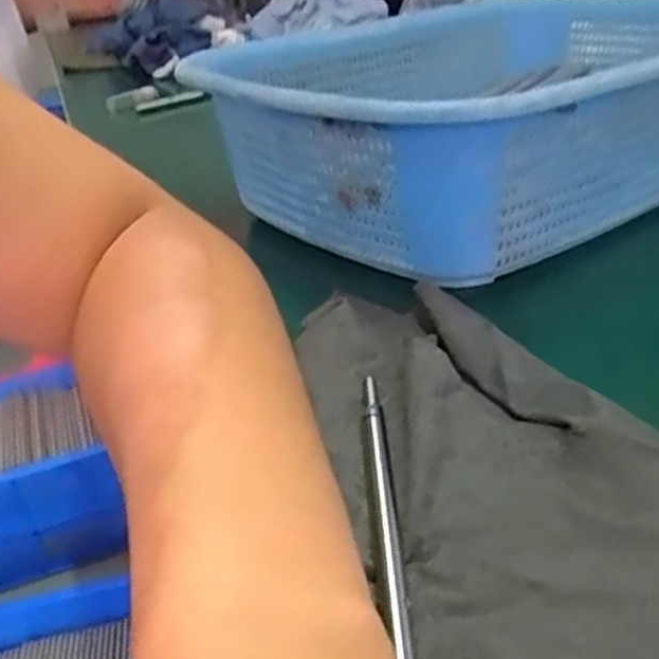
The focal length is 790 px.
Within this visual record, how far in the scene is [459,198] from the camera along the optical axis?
33.5 cm

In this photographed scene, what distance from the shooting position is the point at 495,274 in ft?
1.182

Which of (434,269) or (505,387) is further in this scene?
(434,269)

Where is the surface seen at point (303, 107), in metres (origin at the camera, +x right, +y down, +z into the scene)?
(-0.011, -0.096, 0.347)

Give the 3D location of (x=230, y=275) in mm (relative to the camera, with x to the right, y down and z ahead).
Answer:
(-31, -17, 254)

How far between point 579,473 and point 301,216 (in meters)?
0.216

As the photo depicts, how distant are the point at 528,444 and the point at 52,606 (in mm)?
1004

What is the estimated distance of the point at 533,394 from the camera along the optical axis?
266mm

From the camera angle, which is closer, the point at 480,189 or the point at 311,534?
the point at 311,534

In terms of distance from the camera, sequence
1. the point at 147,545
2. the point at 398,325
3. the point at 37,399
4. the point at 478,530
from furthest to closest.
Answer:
the point at 37,399 → the point at 398,325 → the point at 478,530 → the point at 147,545

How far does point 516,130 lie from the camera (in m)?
0.315

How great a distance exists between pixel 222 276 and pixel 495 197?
0.138 m

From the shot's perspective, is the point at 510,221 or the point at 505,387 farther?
the point at 510,221

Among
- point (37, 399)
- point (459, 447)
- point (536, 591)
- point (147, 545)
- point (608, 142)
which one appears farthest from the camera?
point (37, 399)

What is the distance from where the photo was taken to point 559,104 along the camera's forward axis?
0.309 metres

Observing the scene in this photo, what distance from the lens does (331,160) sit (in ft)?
1.165

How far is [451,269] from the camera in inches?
13.95

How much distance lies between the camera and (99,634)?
1.064 meters

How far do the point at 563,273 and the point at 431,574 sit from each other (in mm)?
249

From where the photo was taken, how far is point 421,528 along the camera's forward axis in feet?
0.717

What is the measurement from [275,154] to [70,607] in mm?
901

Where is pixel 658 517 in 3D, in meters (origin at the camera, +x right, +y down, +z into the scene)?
(0.090, 0.051, 0.209)
